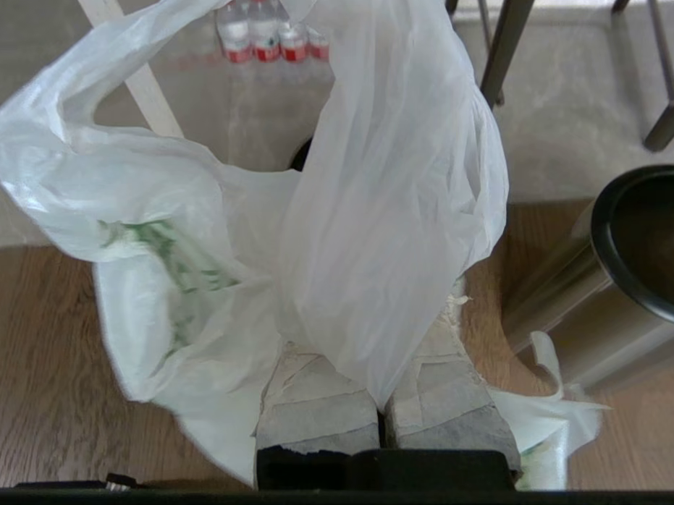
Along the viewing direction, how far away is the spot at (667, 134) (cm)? That's 92.9 cm.
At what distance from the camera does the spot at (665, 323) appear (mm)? It's about 500 mm away.
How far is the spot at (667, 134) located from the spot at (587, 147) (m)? I get 0.136 m.
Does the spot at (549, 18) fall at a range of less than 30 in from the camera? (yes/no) No
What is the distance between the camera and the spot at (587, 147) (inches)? 38.7 in or so.
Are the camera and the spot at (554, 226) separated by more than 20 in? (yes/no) Yes
